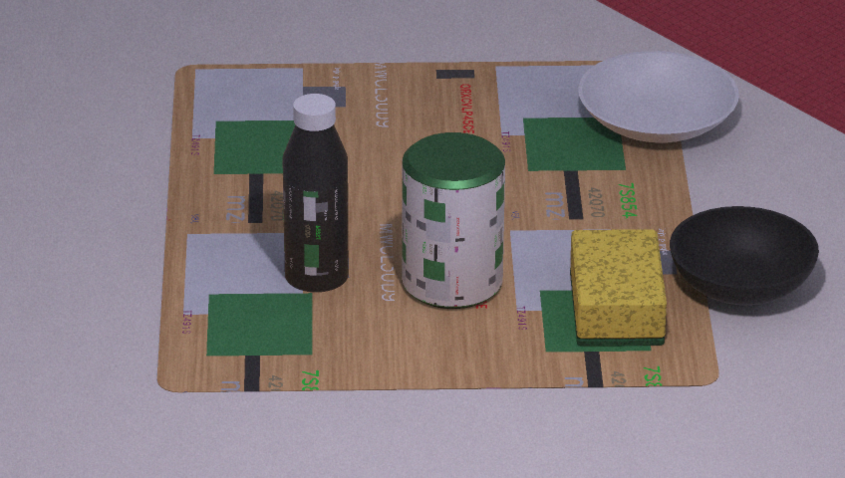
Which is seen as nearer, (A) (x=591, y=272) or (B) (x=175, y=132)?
(A) (x=591, y=272)

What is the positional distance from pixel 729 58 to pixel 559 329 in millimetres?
2002

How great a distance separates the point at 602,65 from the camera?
2.83 m

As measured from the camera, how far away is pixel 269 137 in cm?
279.0

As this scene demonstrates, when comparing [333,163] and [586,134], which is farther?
[586,134]

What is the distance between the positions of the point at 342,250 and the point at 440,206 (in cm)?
9.9

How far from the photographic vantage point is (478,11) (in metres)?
2.96

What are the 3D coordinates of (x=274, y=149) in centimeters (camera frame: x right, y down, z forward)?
(-11.5, -6.9, 277.5)

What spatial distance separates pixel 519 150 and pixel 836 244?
10.50 inches

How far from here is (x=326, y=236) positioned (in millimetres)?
2586

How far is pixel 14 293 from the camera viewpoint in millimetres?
2610

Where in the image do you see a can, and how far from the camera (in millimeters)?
(452, 220), 2547 millimeters

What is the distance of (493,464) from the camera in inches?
96.06

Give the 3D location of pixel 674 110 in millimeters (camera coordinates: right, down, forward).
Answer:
(198, -102, 2820)

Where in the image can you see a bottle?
[315, 198]

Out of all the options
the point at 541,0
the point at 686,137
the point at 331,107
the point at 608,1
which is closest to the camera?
the point at 331,107

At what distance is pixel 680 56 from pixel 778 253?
266mm

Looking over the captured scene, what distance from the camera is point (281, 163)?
2.76 metres

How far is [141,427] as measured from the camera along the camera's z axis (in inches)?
97.37
